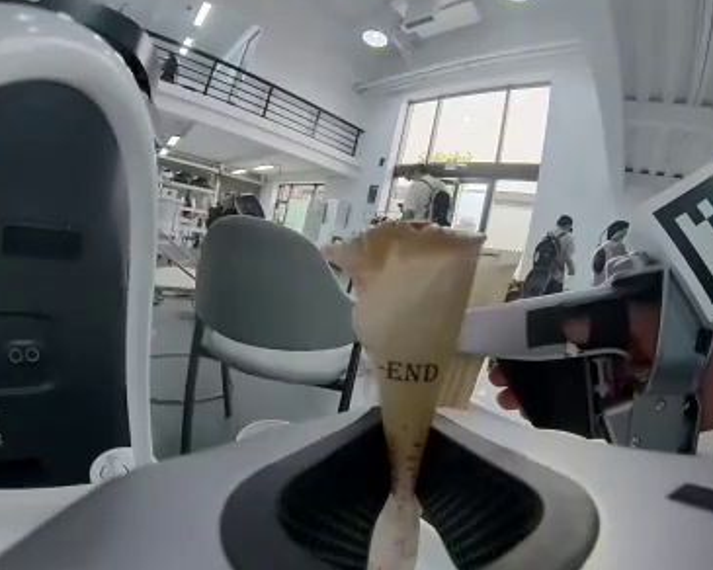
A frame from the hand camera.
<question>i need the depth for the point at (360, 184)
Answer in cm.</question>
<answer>approximately 643.8cm</answer>
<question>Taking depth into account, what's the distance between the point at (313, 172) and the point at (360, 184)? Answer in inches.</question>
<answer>approximately 44.6in</answer>
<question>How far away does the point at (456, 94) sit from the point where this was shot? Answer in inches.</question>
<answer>approximately 195.7in</answer>
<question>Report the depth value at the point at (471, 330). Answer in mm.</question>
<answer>approximately 156mm</answer>
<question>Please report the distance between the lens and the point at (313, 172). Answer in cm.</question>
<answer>approximately 653.2cm</answer>
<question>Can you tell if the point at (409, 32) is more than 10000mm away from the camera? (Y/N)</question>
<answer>N</answer>
